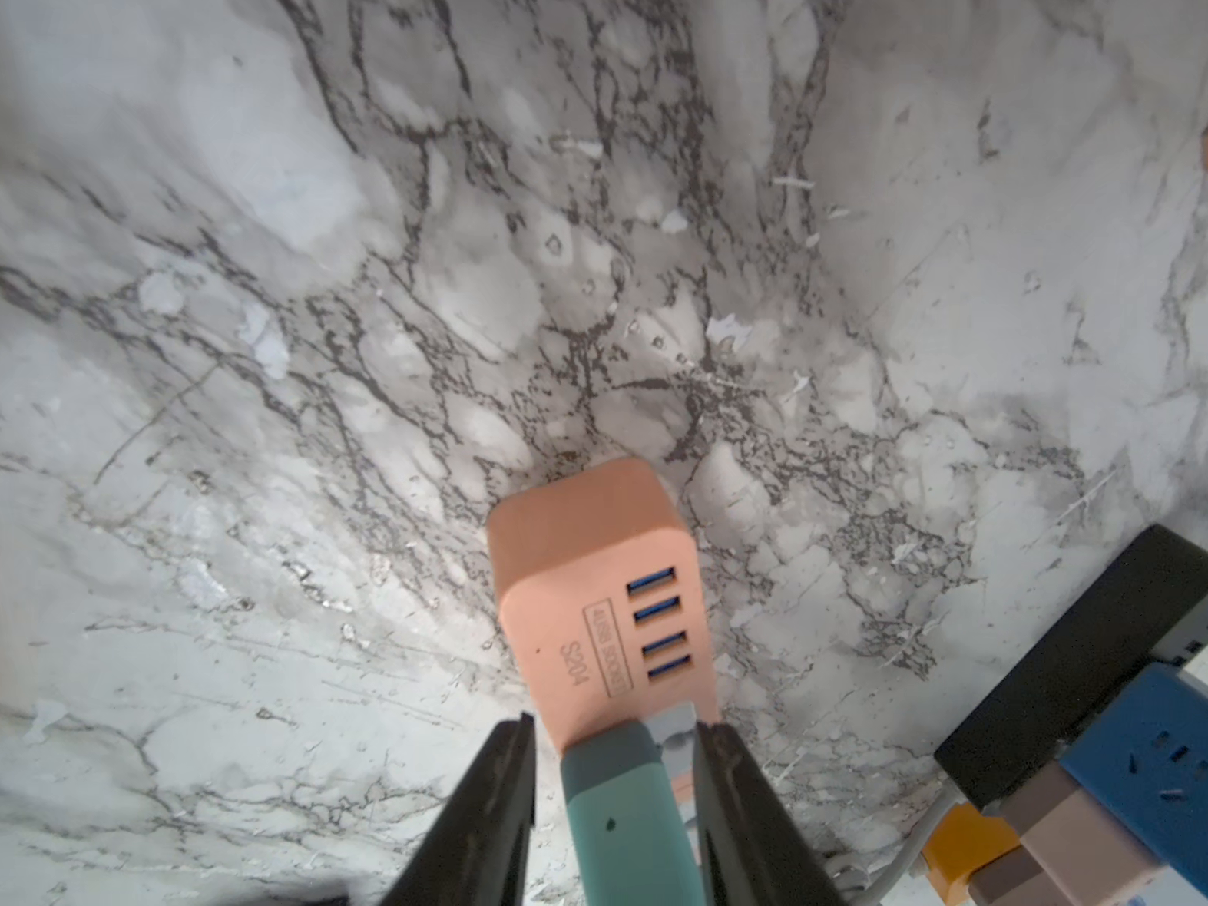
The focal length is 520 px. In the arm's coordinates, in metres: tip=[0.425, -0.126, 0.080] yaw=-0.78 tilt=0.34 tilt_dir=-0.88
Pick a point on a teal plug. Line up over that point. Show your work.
Teal plug: pixel (616, 815)
Where the gripper would land: (564, 614)
Gap right in the picture ~ 0.005 m
Gap up in the picture ~ -0.044 m
Picture right, in the arm's axes = (cos(yaw), sin(yaw)) = (cos(-0.78), sin(-0.78)) = (0.711, -0.703)
Picture up, in the arm's axes = (-sin(yaw), cos(yaw)) = (0.703, 0.711)
Move = gap right * picture right + gap up * picture up = 0.005 * (0.711, -0.703) + (-0.044) * (0.703, 0.711) = (-0.027, -0.035) m
New position = tip + move = (0.425, -0.126) + (-0.027, -0.035) = (0.398, -0.161) m
Distance to move = sqrt((-0.027)**2 + (-0.035)**2) = 0.044 m
Already lined up (within 0.02 m)? 0.044 >= 0.02, so no
